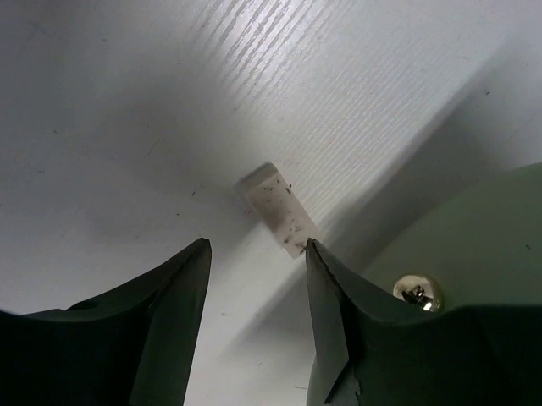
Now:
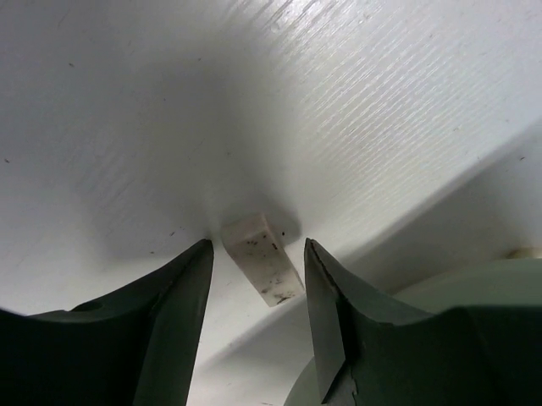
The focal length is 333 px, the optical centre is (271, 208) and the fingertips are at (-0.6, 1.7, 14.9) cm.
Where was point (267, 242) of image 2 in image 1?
[281, 187]
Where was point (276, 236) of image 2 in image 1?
[288, 182]
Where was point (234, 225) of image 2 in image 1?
[248, 177]
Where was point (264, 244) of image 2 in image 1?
[279, 189]
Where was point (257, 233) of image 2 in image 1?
[271, 178]
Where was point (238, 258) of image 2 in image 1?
[257, 206]
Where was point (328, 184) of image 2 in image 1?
[323, 132]
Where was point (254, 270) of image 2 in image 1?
[274, 218]
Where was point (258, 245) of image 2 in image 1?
[274, 191]
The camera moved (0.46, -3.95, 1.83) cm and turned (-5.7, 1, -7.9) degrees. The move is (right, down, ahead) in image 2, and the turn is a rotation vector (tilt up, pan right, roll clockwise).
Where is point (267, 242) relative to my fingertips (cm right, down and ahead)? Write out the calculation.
In image 1: (281, 187)
Lens distortion: small
Corrected for the turn = (281, 187) rotated by (5.7, -1, 7.9) degrees = (280, 155)
Disparity in y = 155 − 242 = -87 px
Pixels from centre = 155 − 208 = -53 px
Depth = (focal length × move down − pixels from centre × move ahead) / disparity = (333 × (-3.95) − (-53) × 1.83) / (-87) = (-1315.35 − (-96.99)) / (-87) = -1218.36 / (-87) = 14.0 cm
Right of the camera = (x − centre x) × depth / focal length = (267 − 271) × 14.0 / 333 = -0.2 cm
Down from the camera = (y − centre y) × depth / focal length = (242 − 208) × 14.0 / 333 = 1.4 cm
From the fingertips = (right, down, depth) − fingertips = (-0.2, 1.4, 14.0) − (-0.6, 1.7, 14.9) = (0.4, -0.3, -0.9) cm
Would the fingertips close on that exact spot? yes
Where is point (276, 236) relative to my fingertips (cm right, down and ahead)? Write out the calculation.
In image 1: (288, 182)
Lens distortion: small
Corrected for the turn = (288, 182) rotated by (5.7, -1, 7.9) degrees = (288, 151)
Disparity in y = 151 − 236 = -85 px
Pixels from centre = 151 − 208 = -57 px
Depth = (focal length × move down − pixels from centre × move ahead) / disparity = (333 × (-3.95) − (-57) × 1.83) / (-85) = (-1315.35 − (-104.31)) / (-85) = -1211.04 / (-85) = 14.2 cm
Right of the camera = (x − centre x) × depth / focal length = (276 − 271) × 14.2 / 333 = 0.2 cm
Down from the camera = (y − centre y) × depth / focal length = (236 − 208) × 14.2 / 333 = 1.2 cm
From the fingertips = (right, down, depth) − fingertips = (0.2, 1.2, 14.2) − (-0.6, 1.7, 14.9) = (0.8, -0.5, -0.7) cm
Would the fingertips close on that exact spot? yes
